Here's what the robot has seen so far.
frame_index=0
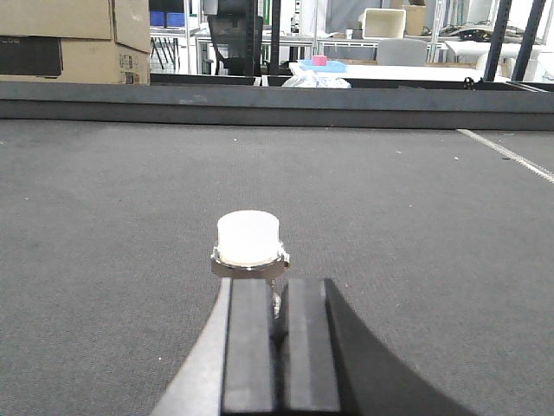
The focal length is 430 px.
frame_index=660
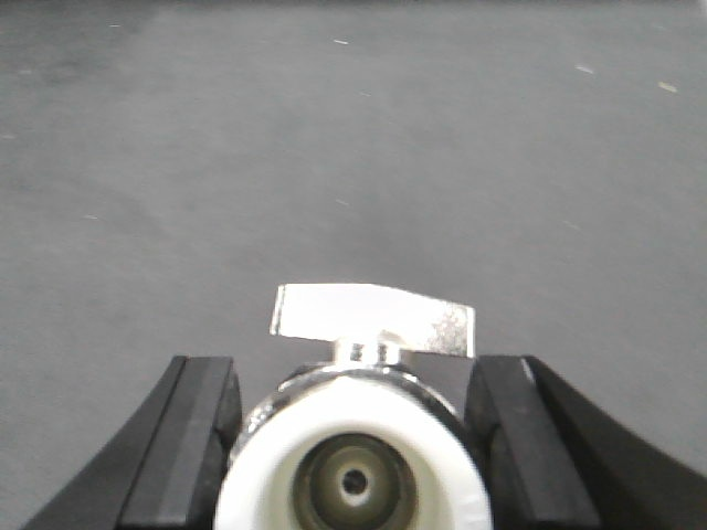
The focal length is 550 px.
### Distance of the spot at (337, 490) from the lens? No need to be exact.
about 0.11 m

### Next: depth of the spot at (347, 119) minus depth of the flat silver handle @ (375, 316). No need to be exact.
about 0.53 m

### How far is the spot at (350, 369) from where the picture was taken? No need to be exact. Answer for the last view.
about 0.10 m

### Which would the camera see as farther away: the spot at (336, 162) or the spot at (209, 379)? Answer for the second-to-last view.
the spot at (336, 162)

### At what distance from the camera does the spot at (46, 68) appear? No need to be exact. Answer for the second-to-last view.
about 0.91 m

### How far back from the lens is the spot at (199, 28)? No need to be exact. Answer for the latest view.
about 0.76 m

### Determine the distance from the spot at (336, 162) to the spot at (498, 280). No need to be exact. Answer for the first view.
about 0.37 m

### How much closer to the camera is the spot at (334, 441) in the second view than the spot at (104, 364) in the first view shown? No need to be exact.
0.20 m

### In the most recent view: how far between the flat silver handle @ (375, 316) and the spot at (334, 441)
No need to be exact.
about 0.03 m

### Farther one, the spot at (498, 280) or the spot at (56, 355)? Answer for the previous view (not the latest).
the spot at (498, 280)

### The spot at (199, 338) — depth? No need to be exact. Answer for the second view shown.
about 0.49 m

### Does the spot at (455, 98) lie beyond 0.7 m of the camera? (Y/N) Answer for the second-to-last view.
Y

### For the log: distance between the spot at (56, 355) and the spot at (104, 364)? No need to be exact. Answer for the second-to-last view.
about 0.04 m

